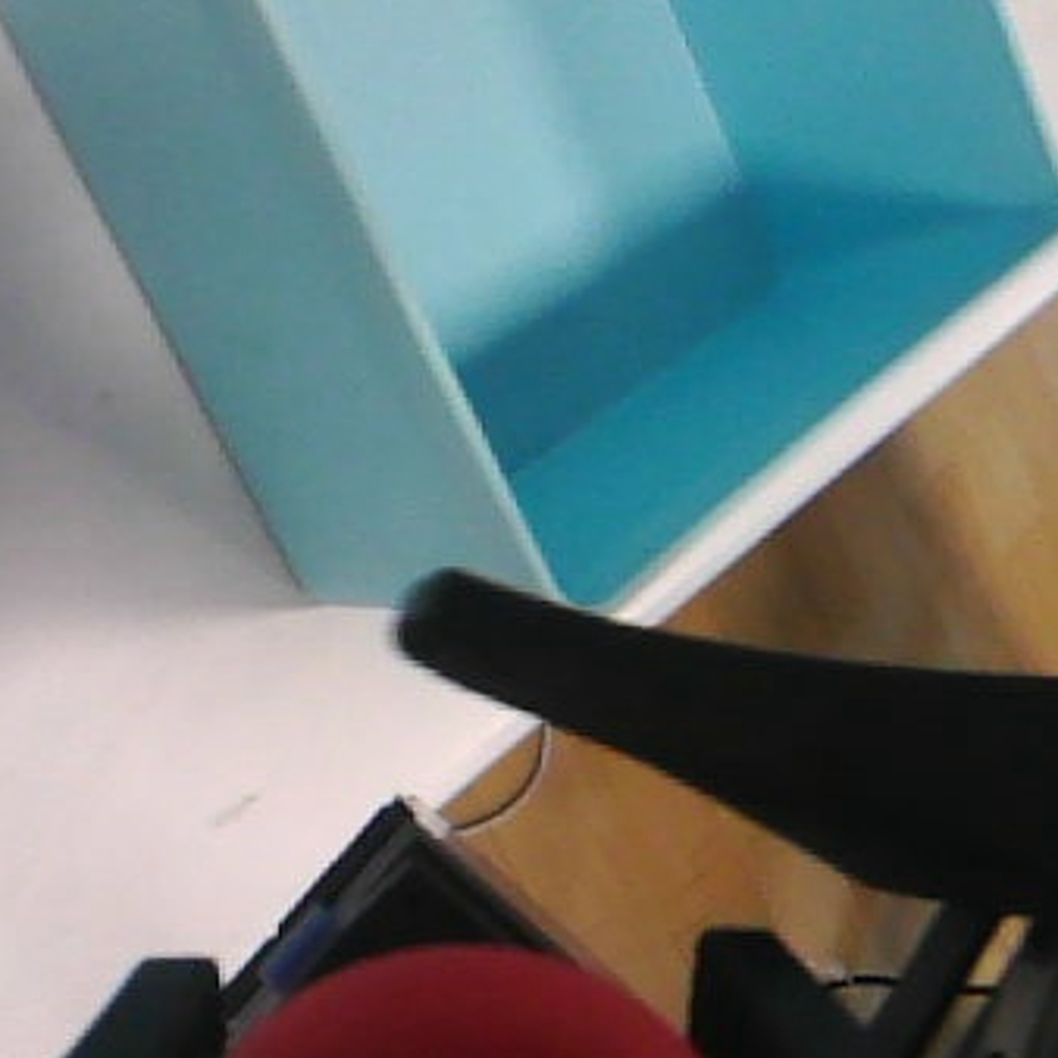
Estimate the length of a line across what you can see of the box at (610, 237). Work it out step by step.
True size ≈ 25.3 cm
Edge pixels: (117, 237), (1050, 237)
Size in pixels = 1050 - 117 = 933 px
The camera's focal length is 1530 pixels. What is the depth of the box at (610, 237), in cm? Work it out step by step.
Distance from the camera = focal length · true size / size in pixels = 1530 · 25.3 / 933 = 41.5 cm
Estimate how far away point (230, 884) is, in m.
0.38
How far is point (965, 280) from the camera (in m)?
0.42
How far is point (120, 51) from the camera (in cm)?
32.7
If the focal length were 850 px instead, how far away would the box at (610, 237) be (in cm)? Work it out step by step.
Distance from the camera = focal length · true size / size in pixels = 850 · 25.3 / 933 = 23.0 cm
